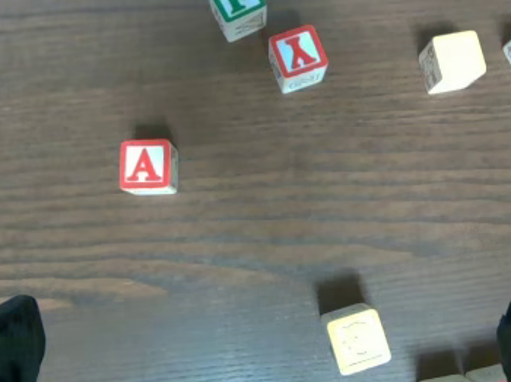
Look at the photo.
The cube at (145, 166) on the left side of the tool? Answer: Yes.
if the hand moves 100mm straight ahead, does it still fall short of the cube at (145, 166) Answer: Yes.
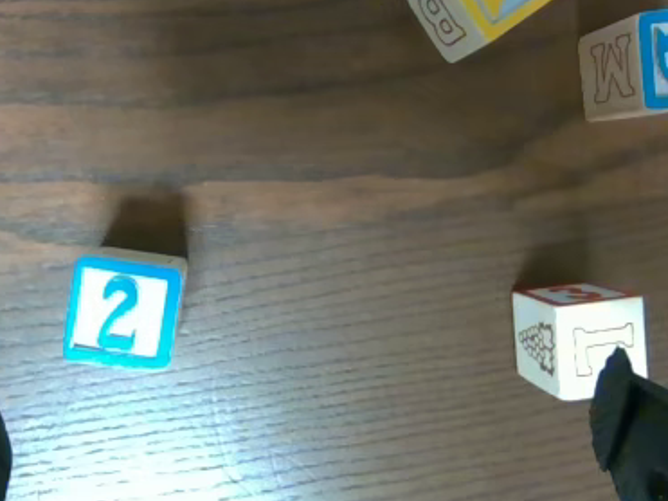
The pale cube on the left side of the tool? Answer: No.
if the hand moves 47mm straight ahead, does it still fall short of the pale cube Answer: Yes.
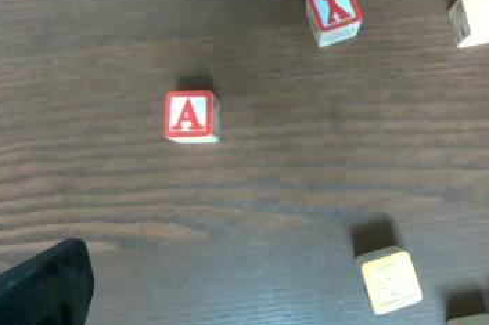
The cube at (189, 116) on the left side of the tool? Answer: Yes.
if the hand moves 300mm straight ahead, does it still fall short of the cube at (189, 116) Answer: No.
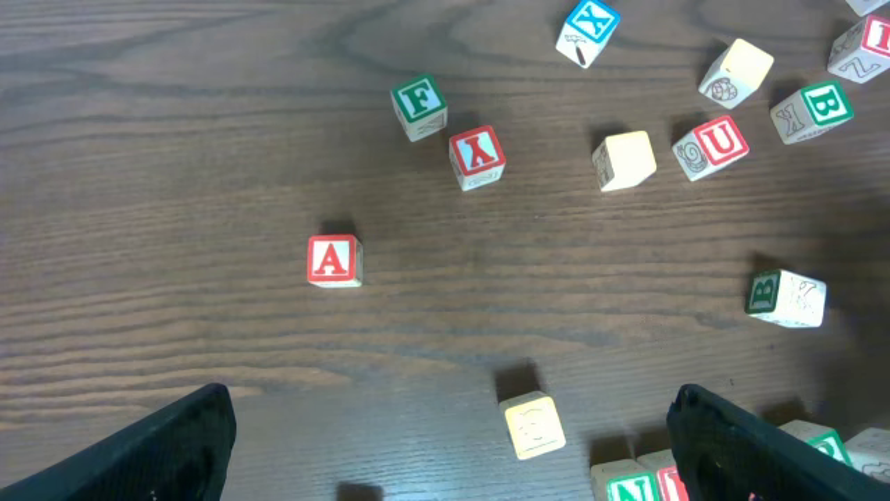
The cube at (331, 260) on the left side of the tool? Answer: Yes.
if the hand moves 300mm straight ahead, does it still fall short of the cube at (331, 260) Answer: No.
